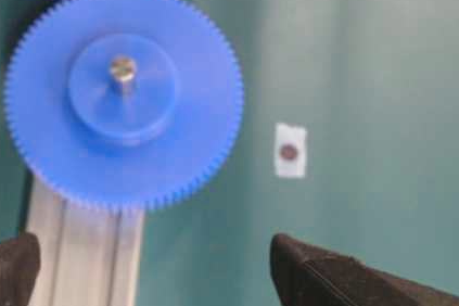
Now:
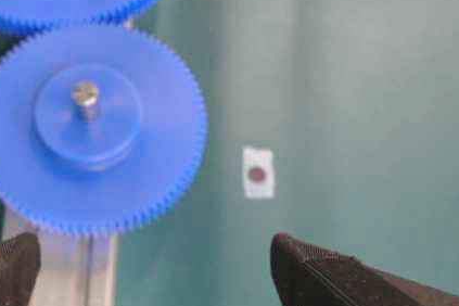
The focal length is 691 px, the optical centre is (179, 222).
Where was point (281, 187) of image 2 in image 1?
[313, 166]
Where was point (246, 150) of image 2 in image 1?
[280, 126]
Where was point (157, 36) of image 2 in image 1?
[197, 5]
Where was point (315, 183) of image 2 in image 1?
[348, 166]
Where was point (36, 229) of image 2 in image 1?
[64, 202]
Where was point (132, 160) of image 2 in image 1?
[166, 137]
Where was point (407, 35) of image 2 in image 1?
[453, 13]
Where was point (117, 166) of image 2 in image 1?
[151, 143]
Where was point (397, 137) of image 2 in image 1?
[435, 121]
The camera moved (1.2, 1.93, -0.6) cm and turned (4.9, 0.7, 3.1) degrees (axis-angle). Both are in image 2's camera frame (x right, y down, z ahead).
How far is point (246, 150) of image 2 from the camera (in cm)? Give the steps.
Match in image 1: (280, 126)
Lens distortion: small
Without the rotation = (280, 126) rotated by (-4.9, -0.7, -3.1) degrees = (267, 181)
Parallax in y = 181 − 150 = 31 px
Pixels from centre = 181 − 222 = -41 px
Depth = (focal length × move down − pixels from centre × move ahead) ÷ parallax = (691 × 1.93 − (-41) × (-0.6)) ÷ 31 = (1333.63 − 24.6) ÷ 31 = 1309.03 ÷ 31 = 42.2 cm
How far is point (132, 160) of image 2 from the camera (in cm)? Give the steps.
Match in image 1: (166, 137)
Lens distortion: small
Without the rotation = (166, 137) rotated by (-4.9, -0.7, -3.1) degrees = (155, 198)
Parallax in y = 198 − 160 = 38 px
Pixels from centre = 198 − 222 = -24 px
Depth = (focal length × move down − pixels from centre × move ahead) ÷ parallax = (691 × 1.93 − (-24) × (-0.6)) ÷ 38 = (1333.63 − 14.4) ÷ 38 = 1319.23 ÷ 38 = 34.7 cm
